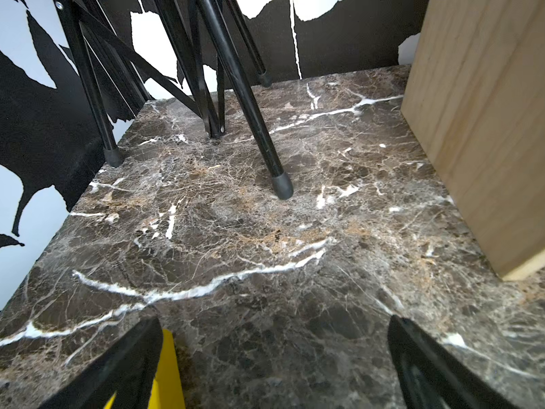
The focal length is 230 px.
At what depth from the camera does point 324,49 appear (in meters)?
0.361

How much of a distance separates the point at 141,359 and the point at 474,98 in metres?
0.238

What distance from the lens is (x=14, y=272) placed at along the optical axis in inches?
9.67

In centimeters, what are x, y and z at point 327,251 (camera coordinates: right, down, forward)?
(4.4, 3.5, 18.5)

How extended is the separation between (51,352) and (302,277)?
7.60 inches

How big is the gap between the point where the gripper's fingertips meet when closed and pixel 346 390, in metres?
0.076

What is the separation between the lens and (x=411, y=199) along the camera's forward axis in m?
0.200

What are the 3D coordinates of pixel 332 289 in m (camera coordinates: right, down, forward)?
(0.044, 0.058, 0.167)

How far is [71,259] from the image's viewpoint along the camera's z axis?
22.4 centimetres

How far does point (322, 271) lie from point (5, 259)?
31.8 centimetres

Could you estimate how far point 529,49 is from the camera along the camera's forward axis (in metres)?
0.118

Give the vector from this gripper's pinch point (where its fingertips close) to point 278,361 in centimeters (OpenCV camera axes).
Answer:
(0.2, 4.5, 5.1)

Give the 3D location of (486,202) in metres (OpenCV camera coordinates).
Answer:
(0.149, -0.001, 0.157)

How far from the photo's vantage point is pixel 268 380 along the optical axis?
0.142 meters

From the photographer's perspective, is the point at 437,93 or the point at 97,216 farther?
the point at 97,216

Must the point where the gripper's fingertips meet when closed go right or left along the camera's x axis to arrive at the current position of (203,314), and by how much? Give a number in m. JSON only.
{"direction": "left", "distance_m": 0.053}

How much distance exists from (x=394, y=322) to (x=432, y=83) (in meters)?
0.214

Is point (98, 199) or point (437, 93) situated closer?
point (437, 93)

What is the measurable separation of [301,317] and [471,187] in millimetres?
156

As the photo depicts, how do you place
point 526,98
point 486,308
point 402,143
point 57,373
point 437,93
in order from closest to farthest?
point 526,98
point 486,308
point 57,373
point 437,93
point 402,143

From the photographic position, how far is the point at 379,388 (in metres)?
0.131

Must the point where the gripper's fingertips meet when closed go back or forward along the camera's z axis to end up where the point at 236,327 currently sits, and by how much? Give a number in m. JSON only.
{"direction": "forward", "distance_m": 0.067}

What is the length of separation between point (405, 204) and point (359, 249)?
0.199 feet

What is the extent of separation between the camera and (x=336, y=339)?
14.9cm

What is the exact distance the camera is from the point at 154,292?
0.620ft

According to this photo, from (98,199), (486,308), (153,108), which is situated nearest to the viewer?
(486,308)

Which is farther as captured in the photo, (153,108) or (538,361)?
(153,108)
